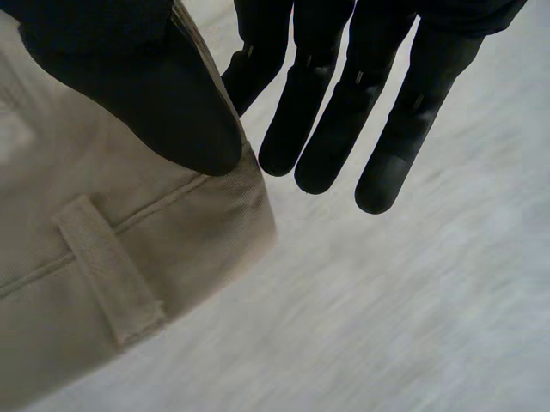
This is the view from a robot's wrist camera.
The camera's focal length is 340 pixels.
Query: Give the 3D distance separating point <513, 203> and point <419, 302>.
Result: 30.3 cm
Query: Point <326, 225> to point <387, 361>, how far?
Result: 25.8 cm
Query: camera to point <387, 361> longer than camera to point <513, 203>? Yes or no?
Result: No
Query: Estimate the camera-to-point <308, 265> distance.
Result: 57.4 cm
